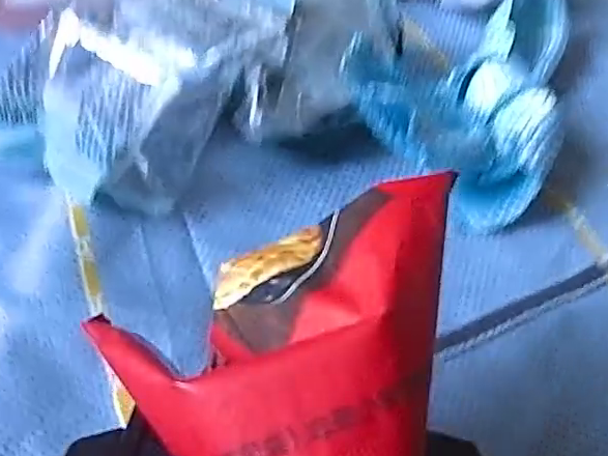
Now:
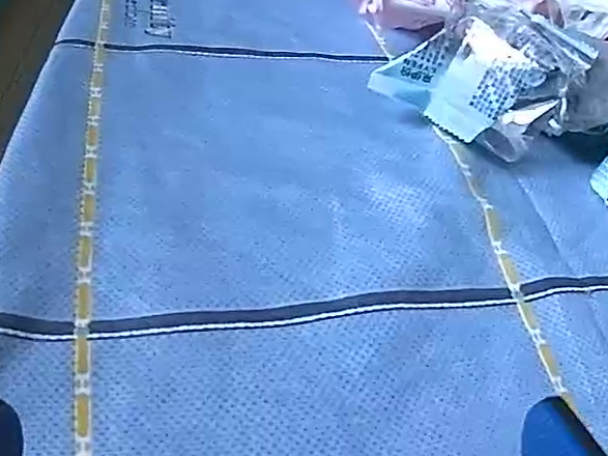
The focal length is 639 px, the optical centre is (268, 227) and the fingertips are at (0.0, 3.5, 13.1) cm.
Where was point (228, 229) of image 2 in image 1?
out of view
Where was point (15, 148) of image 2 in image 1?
out of view
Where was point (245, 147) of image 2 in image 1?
out of view
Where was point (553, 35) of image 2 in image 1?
out of view
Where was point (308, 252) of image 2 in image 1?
out of view
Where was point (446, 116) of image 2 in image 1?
[58, 168]
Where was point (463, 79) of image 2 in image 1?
[59, 111]
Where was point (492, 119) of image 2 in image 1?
[106, 160]
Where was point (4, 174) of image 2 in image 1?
out of view
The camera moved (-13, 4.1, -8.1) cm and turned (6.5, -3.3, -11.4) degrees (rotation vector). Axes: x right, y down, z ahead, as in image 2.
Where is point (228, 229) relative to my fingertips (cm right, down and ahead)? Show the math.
Same point in image 1: out of view, so can't triangulate
Depth ≈ 23.1 cm
Right of the camera = (x - centre x) × depth / focal length = (228 - 268) × 23.1 / 639 = -1.4 cm
Down from the camera = (y - centre y) × depth / focal length = (229 - 227) × 23.1 / 639 = 0.1 cm
From the fingertips = (right, down, depth) - fingertips = (-1.4, 0.1, 23.1) - (0.0, 3.5, 13.1) = (-1.4, -3.4, 10.0) cm
Between the fingers? no
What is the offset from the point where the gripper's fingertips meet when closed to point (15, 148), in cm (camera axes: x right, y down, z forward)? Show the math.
Same point in image 1: out of view, so can't triangulate
Depth ≈ 23.3 cm
Right of the camera ≈ -9.8 cm
Down from the camera ≈ -3.1 cm
From the fingertips = (right, down, depth) - fingertips = (-9.8, -3.1, 23.3) - (0.0, 3.5, 13.1) = (-9.8, -6.6, 10.2) cm
Between the fingers? no
